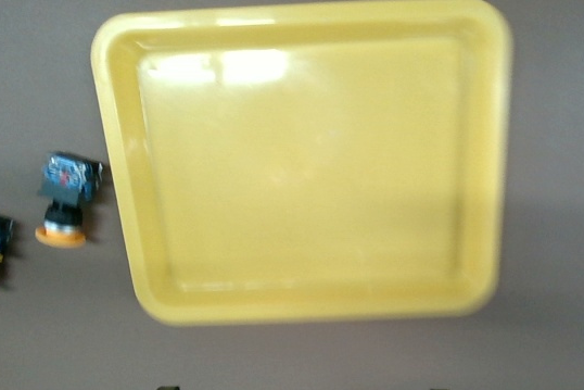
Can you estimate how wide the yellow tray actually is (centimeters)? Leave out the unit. 33.6
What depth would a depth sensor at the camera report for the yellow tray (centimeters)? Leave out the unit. 38.1
